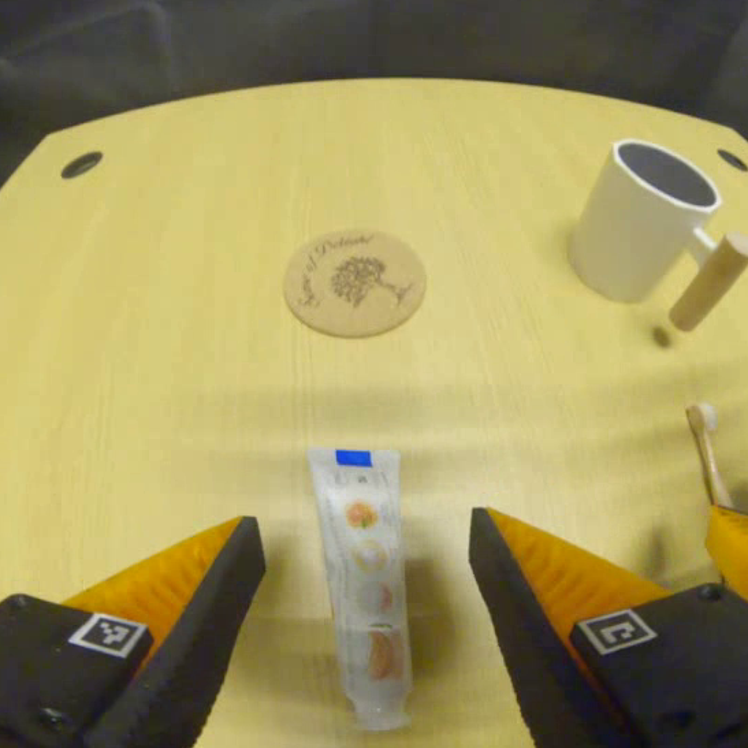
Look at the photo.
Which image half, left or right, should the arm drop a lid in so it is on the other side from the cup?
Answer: Left
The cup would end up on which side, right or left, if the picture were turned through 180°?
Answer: Left
